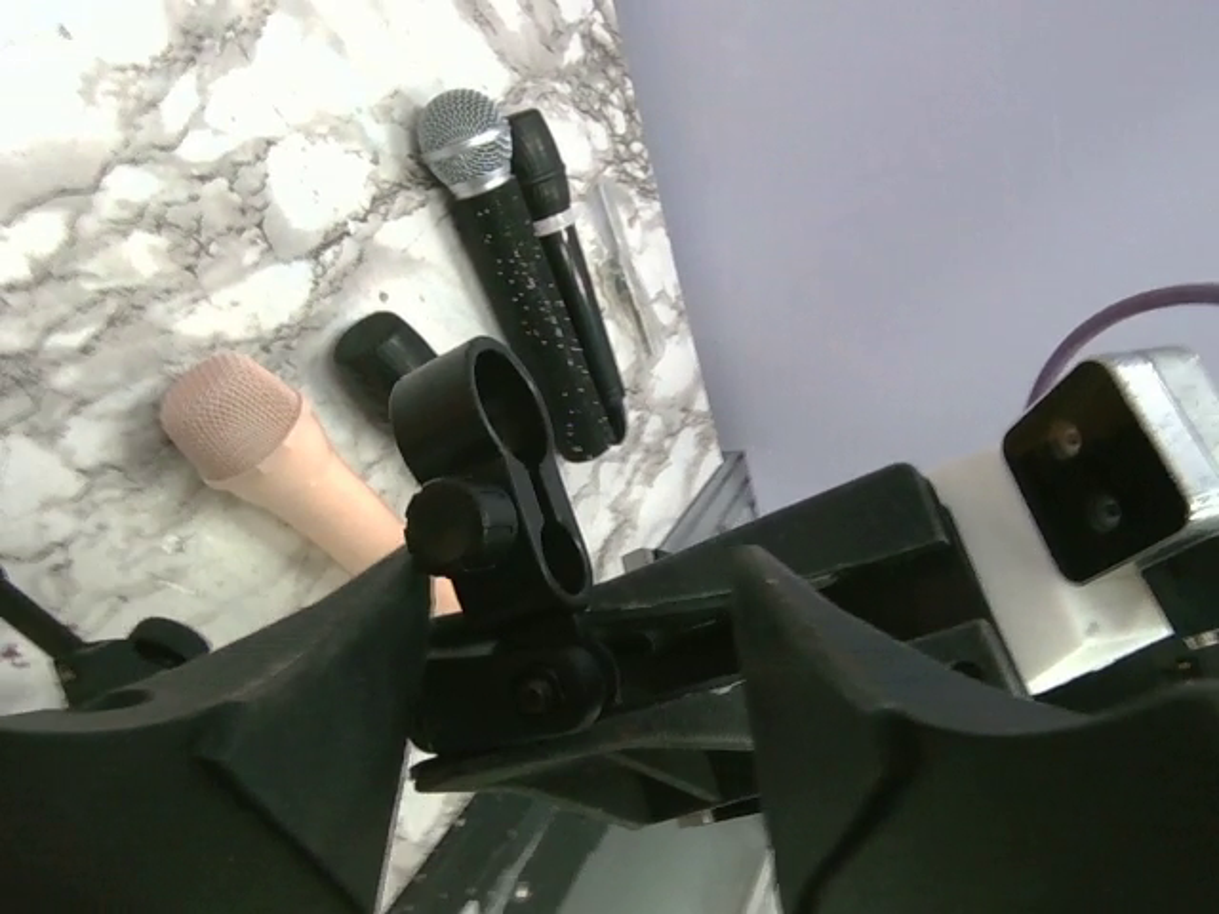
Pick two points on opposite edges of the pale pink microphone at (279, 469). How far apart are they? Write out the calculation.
True size ≈ 4.0 cm
Endpoints: (243, 499), (325, 433)
Apparent size = √((325 − 243)² + (499 − 433)²) = 105 px
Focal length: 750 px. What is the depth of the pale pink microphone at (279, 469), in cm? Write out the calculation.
Depth = focal length × true size / apparent size = 750 × 4.0 / 105 = 28.6 cm
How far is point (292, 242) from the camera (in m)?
0.344
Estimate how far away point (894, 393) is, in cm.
70.9
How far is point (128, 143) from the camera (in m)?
0.283
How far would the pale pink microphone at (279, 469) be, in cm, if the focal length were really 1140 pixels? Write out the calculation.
Depth = focal length × true size / apparent size = 1140 × 4.0 / 105 = 43.4 cm
